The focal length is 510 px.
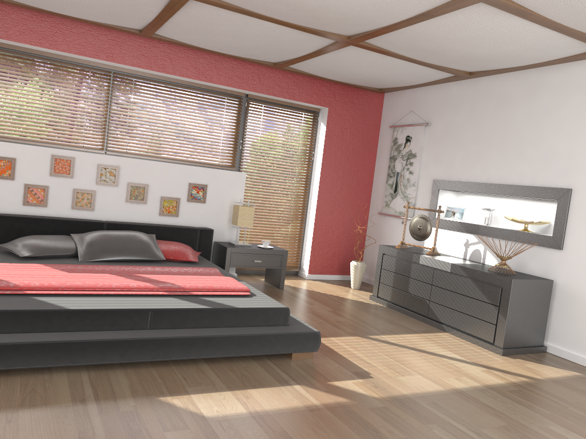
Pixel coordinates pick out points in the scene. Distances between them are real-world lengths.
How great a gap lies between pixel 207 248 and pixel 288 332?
7.45ft

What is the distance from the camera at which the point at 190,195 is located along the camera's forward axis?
5344mm

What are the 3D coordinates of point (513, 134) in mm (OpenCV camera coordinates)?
(2041, -793, 4707)

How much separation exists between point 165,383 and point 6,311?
2.95 feet

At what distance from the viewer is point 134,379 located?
8.84ft

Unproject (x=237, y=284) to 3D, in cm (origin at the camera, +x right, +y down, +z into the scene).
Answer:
(-40, 47, 371)

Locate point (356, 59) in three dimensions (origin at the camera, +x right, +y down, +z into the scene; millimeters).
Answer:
(592, -1483, 4705)

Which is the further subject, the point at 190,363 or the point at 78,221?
the point at 78,221

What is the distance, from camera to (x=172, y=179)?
17.2 feet

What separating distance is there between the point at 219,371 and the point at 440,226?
10.7 feet

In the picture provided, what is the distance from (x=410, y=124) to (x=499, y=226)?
1662mm

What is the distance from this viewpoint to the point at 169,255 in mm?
4555

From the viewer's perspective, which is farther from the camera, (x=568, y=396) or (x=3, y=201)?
(x=3, y=201)

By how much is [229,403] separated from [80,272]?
1645mm

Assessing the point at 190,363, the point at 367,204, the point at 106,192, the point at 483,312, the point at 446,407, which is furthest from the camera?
the point at 367,204

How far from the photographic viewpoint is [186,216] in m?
5.35

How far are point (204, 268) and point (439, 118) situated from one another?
312 centimetres

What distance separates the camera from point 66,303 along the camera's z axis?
2.86m

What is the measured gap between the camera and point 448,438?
2.45m

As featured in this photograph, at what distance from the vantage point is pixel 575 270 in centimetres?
409

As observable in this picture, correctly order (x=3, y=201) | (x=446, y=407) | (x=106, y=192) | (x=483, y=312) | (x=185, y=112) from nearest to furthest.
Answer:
(x=446, y=407), (x=483, y=312), (x=3, y=201), (x=106, y=192), (x=185, y=112)

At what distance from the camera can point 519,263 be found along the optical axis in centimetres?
454
